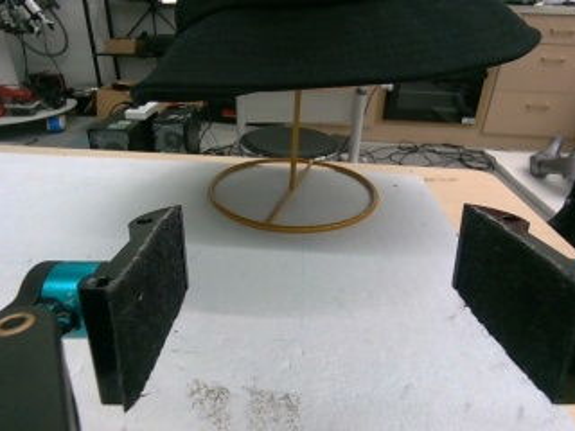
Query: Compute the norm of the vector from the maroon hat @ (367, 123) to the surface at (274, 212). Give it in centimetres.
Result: maroon hat not found
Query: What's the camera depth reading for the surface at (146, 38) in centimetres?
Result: 278 cm
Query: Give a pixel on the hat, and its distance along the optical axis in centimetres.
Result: (331, 42), 20 cm
